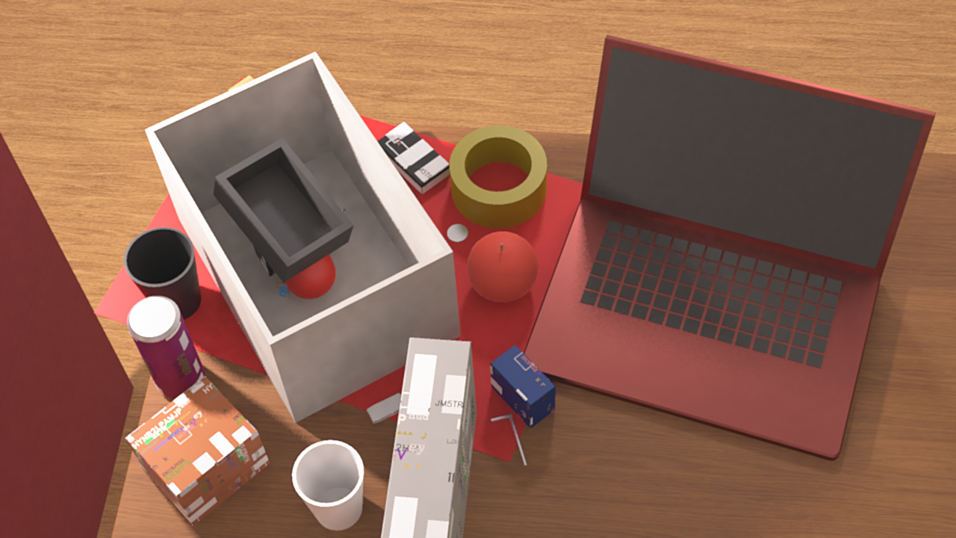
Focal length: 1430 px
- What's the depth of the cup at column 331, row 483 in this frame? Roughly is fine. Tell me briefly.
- Roughly 1.5 metres.
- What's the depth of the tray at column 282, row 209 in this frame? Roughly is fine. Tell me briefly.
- Roughly 1.6 metres.
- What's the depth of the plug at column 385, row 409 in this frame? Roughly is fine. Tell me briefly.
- Roughly 1.5 metres.
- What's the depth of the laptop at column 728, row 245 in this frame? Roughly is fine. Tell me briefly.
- Roughly 1.6 metres.
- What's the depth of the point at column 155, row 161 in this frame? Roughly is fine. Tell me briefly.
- Roughly 2.7 metres.
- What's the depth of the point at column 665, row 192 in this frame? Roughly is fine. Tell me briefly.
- Roughly 1.6 metres.
